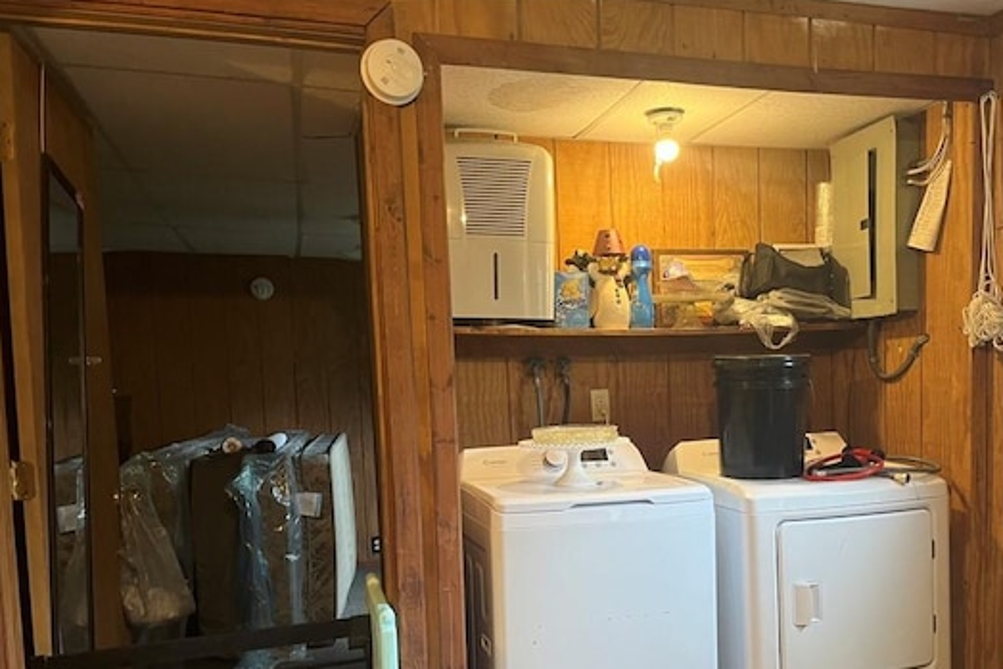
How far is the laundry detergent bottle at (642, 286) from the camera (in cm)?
295.3
